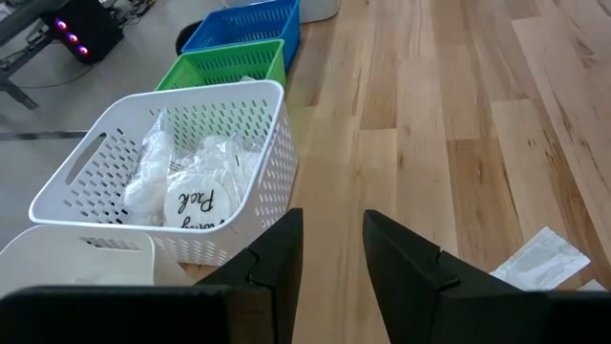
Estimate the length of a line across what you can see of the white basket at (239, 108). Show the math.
Actual size ≈ 21.5 cm
Edge pixels: (37, 195), (296, 166)
Apparent size = sqrt((296 - 37)^2 + (195 - 166)^2) = 261 px
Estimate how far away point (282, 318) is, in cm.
6.8
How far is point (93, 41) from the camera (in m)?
2.965
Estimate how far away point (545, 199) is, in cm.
23.0
